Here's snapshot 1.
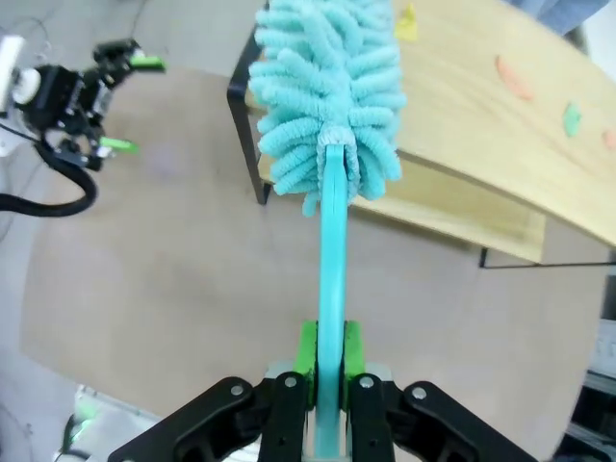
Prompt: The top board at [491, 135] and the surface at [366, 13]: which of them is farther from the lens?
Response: Probably the top board at [491, 135].

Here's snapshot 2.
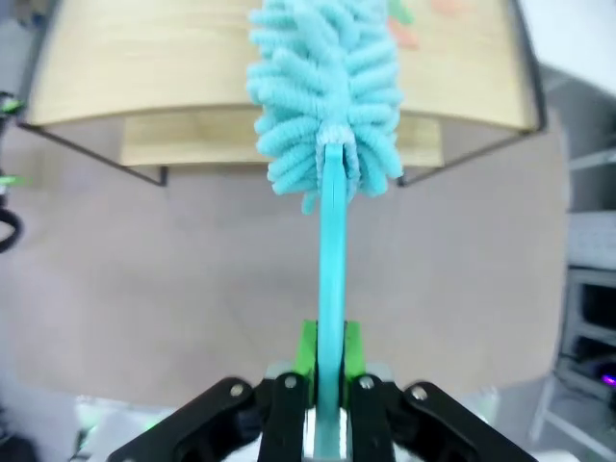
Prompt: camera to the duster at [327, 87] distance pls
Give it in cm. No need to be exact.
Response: 13 centimetres.

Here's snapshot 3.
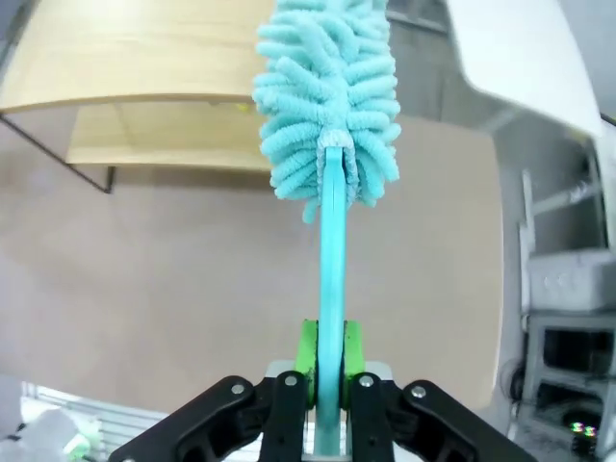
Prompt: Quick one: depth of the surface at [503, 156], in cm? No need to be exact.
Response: The surface at [503, 156] sits about 174 centimetres away.

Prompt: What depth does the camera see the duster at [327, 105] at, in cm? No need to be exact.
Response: Estimated at 12 centimetres.

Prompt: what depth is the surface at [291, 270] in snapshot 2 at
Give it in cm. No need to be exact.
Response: 56 centimetres or so.

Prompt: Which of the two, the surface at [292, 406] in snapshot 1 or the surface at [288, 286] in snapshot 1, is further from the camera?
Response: The surface at [288, 286] in snapshot 1 sits farther back.

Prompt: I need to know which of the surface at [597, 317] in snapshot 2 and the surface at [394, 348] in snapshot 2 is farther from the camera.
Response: Probably the surface at [597, 317] in snapshot 2.

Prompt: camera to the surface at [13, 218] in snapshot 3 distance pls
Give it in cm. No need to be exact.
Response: 54 centimetres.

